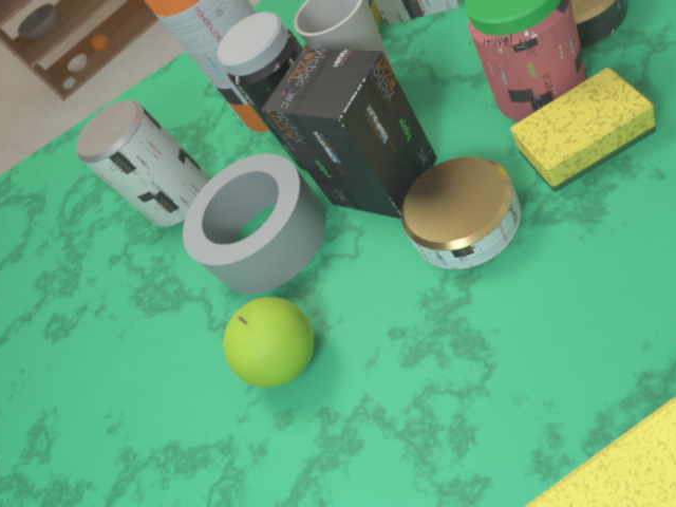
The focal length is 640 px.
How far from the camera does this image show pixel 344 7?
22.57 inches

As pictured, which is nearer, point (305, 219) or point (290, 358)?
point (290, 358)

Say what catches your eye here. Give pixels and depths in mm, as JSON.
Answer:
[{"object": "can", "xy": [142, 162], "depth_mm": 589}, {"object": "sponge", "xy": [584, 129], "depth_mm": 451}, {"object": "box", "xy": [351, 128], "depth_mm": 445}]

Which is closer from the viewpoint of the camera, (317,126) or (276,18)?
(317,126)

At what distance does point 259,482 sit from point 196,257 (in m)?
0.188

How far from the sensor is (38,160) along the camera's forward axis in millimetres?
863

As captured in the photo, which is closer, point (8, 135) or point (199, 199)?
point (199, 199)

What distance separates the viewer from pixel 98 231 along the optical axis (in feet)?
2.328

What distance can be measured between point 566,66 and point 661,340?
215 millimetres

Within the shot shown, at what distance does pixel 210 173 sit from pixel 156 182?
8.0 centimetres

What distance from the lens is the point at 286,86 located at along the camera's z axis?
0.483 metres

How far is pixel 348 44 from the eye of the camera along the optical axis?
538mm

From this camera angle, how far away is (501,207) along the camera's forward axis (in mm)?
441

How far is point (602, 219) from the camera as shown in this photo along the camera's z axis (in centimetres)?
43.9

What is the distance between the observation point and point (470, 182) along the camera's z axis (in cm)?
46.5

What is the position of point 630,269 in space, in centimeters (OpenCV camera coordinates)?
(19.1, 1.1, 41.0)

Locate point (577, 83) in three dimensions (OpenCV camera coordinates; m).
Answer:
(0.185, -0.131, 0.489)

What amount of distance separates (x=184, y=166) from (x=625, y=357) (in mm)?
429
